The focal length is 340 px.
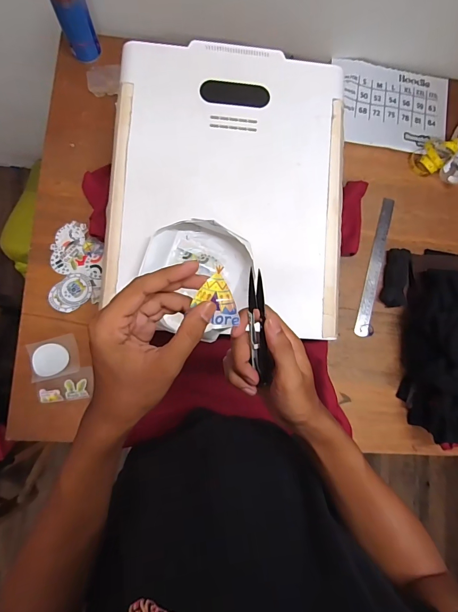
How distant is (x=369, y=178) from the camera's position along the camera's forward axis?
0.80m

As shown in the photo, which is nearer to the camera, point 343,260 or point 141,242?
point 141,242

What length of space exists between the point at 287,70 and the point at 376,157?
319mm

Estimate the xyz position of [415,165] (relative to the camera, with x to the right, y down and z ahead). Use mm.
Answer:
(439, -329, 799)

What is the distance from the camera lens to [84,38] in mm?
726

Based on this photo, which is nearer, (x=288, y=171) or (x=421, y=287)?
(x=288, y=171)

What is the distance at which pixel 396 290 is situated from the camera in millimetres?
739

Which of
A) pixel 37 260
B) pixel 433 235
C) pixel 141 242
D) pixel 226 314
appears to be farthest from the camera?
pixel 433 235

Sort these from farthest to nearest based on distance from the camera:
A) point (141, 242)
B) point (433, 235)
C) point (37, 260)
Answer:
point (433, 235), point (37, 260), point (141, 242)

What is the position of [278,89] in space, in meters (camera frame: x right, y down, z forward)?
(0.089, -0.387, 0.608)

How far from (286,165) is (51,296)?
0.53 meters

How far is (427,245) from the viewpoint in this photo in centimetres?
78.7

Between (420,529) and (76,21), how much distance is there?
3.356 ft

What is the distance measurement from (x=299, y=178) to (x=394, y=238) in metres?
0.33

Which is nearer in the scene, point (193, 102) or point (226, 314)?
point (226, 314)

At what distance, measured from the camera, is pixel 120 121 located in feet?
1.92

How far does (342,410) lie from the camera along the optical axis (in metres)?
0.73

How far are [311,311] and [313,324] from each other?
0.91 inches

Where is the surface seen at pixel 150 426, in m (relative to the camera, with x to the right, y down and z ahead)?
(-0.163, 0.247, 0.702)

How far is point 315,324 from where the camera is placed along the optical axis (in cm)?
58.1

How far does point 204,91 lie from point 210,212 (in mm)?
213

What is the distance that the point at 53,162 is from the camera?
73.1 cm

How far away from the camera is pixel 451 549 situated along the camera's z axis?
4.912 feet
